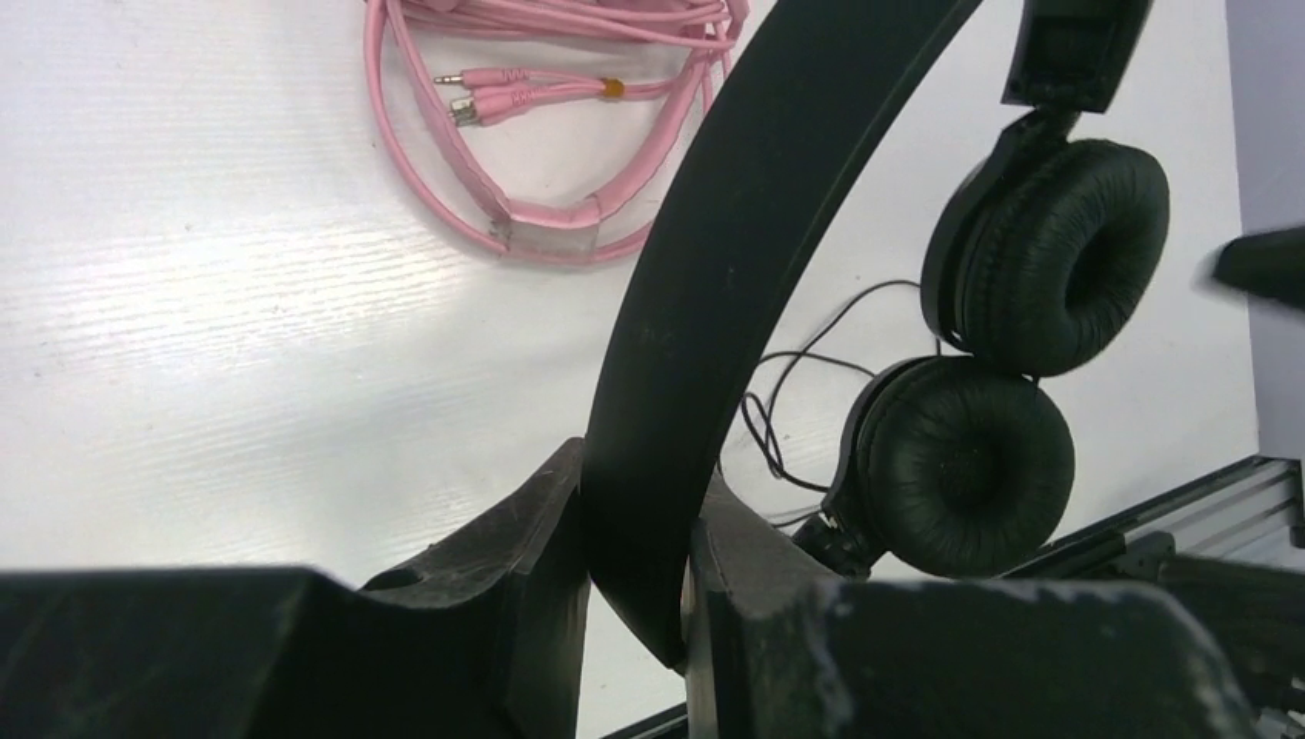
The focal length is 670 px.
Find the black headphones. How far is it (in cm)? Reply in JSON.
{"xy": [953, 481], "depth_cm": 20.0}
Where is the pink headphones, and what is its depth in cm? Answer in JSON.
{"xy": [536, 231], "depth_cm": 32.2}
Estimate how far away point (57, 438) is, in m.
0.285
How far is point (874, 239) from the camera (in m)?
0.453
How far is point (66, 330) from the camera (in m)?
0.285
